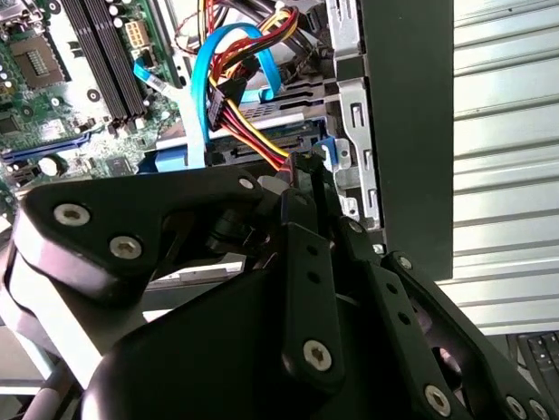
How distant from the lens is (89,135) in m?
0.344

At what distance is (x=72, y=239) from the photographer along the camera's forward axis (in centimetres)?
6.6

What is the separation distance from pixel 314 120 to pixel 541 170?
28.1cm

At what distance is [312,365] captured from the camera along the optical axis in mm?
63

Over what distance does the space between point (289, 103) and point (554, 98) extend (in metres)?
0.253

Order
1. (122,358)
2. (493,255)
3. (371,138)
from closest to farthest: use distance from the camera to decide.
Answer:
(122,358), (371,138), (493,255)

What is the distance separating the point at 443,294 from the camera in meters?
0.114

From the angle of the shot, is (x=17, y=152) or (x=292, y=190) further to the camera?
(x=17, y=152)

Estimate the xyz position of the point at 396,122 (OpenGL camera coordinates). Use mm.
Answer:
(53, 40, -162)

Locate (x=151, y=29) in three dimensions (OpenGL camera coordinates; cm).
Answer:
(-10.7, 15.1, -29.6)

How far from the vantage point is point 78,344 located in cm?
6.5

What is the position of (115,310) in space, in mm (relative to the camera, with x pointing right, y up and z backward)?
(-32, -20, -70)

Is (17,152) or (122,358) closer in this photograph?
(122,358)

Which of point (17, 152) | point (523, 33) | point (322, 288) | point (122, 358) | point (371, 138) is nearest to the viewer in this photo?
point (122, 358)

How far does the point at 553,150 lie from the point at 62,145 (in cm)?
47.2

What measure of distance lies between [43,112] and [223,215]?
1.080ft

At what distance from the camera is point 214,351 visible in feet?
0.214

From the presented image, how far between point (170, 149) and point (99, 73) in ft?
0.538

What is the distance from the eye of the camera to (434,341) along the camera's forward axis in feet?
0.341

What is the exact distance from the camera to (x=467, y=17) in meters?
0.286

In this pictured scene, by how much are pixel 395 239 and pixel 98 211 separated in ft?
0.513

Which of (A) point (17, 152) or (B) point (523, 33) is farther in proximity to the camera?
(A) point (17, 152)

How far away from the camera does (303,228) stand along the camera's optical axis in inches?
4.08
